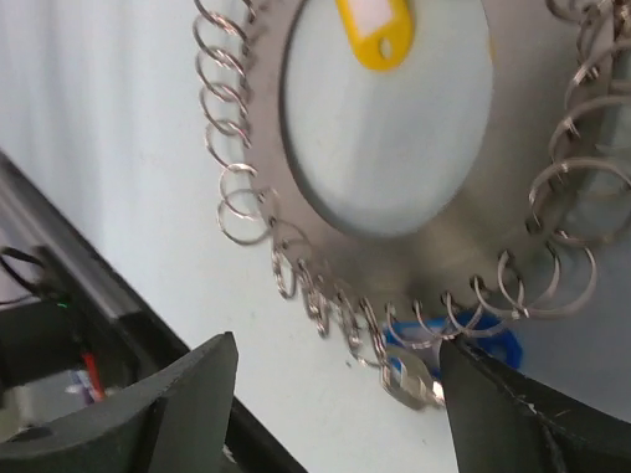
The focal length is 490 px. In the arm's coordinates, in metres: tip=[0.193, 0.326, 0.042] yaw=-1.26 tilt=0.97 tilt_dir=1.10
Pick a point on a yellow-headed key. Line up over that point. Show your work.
Yellow-headed key: at (375, 20)
Spot straight below the gripper: (400, 324)
Offset right in the image ≈ -0.007 m
Offset up in the image ≈ 0.096 m
Image right, in the arm's axes = (cos(yaw), sin(yaw)) = (cos(-1.26), sin(-1.26)) = (0.306, -0.952)
Image up, in the arm's axes = (-sin(yaw), cos(yaw)) = (0.952, 0.306)
Move = offset right × image right + offset up × image up = -0.007 × (0.306, -0.952) + 0.096 × (0.952, 0.306) = (0.089, 0.036) m
Goal = tip + move = (0.193, 0.326) + (0.089, 0.036) = (0.282, 0.362) m
Length of the move = √(0.089² + 0.036²) = 0.096 m
Lined up already (within 0.02 m)? 0.096 ≥ 0.02, so no
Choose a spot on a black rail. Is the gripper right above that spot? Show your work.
Black rail: at (128, 350)
Spot straight below the gripper: (400, 324)
Offset right in the image ≈ -0.237 m
Offset up in the image ≈ -0.075 m
Image right, in the arm's axes = (cos(yaw), sin(yaw)) = (cos(-1.26), sin(-1.26)) = (0.306, -0.952)
Image up, in the arm's axes = (-sin(yaw), cos(yaw)) = (0.952, 0.306)
Move = offset right × image right + offset up × image up = -0.237 × (0.306, -0.952) + (-0.075) × (0.952, 0.306) = (-0.144, 0.203) m
Goal = tip + move = (0.193, 0.326) + (-0.144, 0.203) = (0.049, 0.529) m
Length of the move = √((-0.144)² + 0.203²) = 0.249 m
Lined up (within 0.02 m)? 0.249 ≥ 0.02, so no
